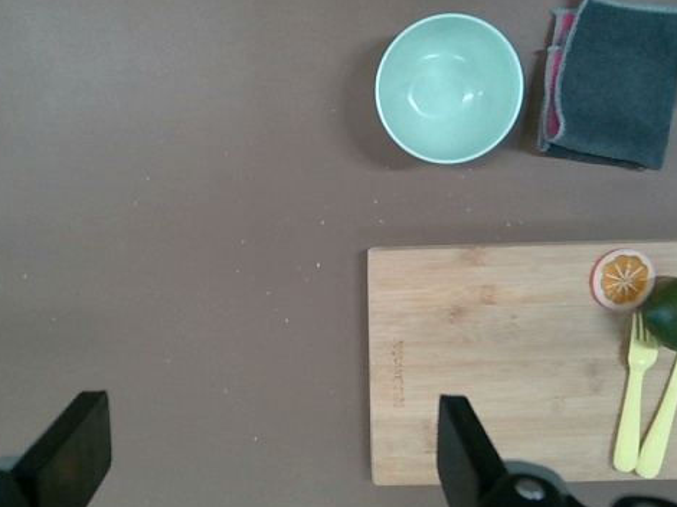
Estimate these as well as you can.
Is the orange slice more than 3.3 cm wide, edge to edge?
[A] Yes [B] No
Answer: A
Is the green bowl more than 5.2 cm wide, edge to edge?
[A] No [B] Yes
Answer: B
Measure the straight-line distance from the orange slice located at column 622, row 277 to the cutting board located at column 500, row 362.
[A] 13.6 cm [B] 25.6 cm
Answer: A
